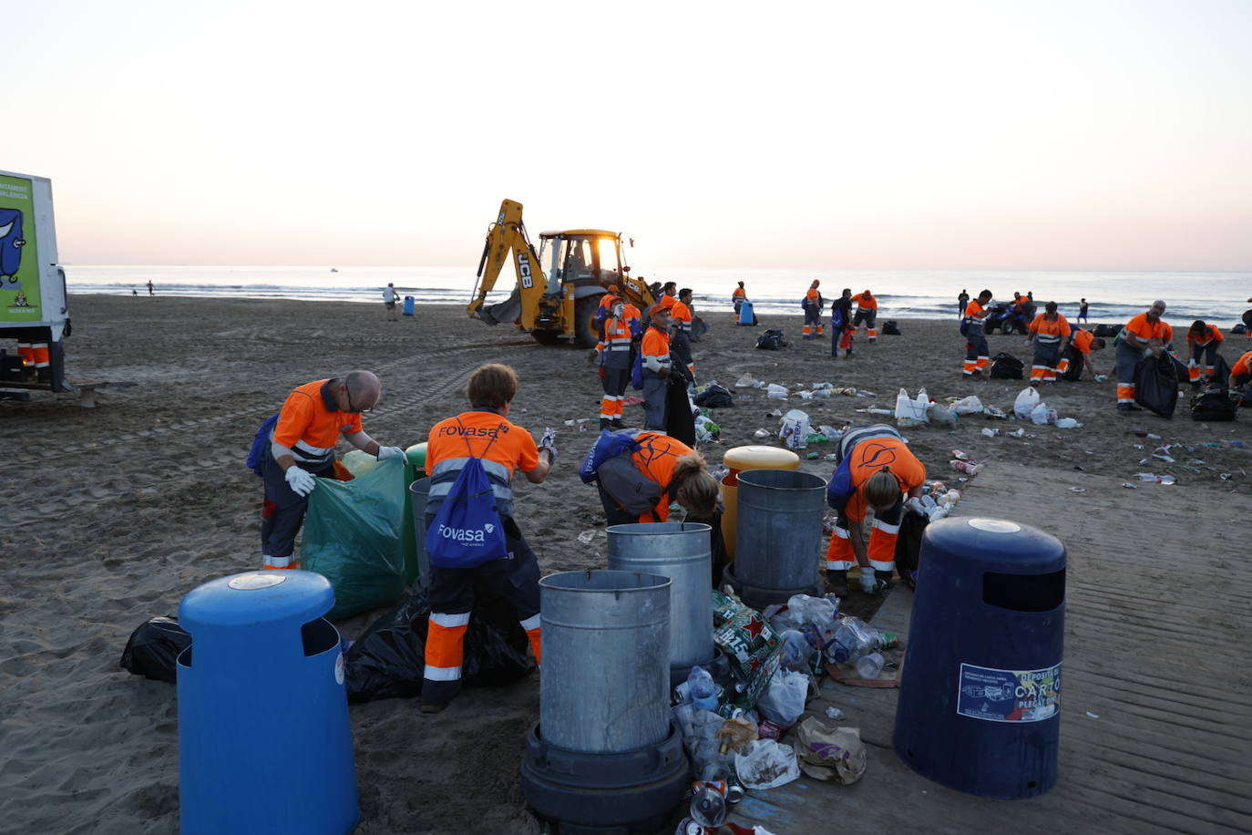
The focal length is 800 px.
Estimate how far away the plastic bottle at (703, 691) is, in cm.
323.6
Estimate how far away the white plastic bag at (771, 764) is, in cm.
293.2
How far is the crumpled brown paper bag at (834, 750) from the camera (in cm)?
295.5
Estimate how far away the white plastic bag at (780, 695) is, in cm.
330.9
